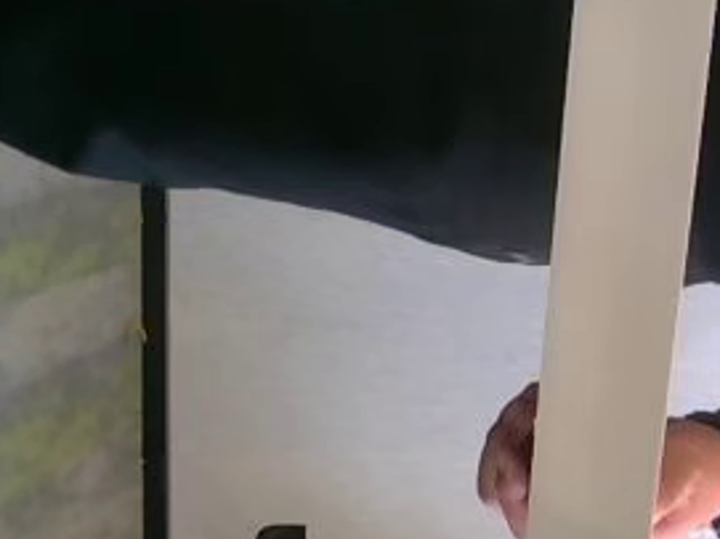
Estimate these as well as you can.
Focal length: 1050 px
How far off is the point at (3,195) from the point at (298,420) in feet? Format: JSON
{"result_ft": 1.7}
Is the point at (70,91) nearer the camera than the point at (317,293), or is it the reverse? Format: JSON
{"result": "point at (70,91)"}
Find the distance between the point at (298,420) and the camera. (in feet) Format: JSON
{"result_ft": 5.0}
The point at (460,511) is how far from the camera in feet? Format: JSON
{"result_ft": 4.8}
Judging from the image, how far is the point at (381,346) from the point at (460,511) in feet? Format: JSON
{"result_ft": 0.8}
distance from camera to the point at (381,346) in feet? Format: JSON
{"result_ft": 4.8}
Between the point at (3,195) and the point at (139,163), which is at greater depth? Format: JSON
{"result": "point at (3,195)"}
